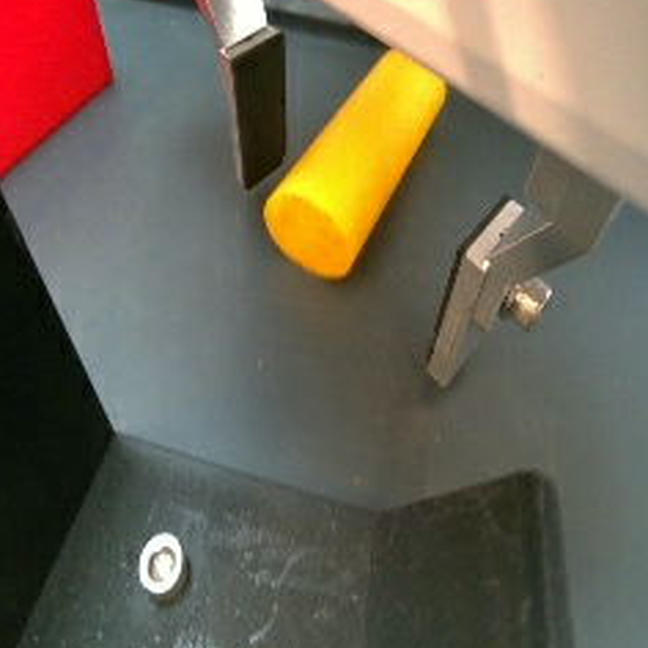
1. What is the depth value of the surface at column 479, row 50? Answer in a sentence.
The depth of the surface at column 479, row 50 is 2.6 inches.
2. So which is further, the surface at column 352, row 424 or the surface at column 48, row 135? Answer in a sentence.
Comparing the surface at column 352, row 424 with the surface at column 48, row 135, the object at greater depth is the surface at column 48, row 135.
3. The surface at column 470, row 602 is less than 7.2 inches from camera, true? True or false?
True
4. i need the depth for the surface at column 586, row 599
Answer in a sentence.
Judging by eye, the surface at column 586, row 599 is 4.1 inches from the camera.
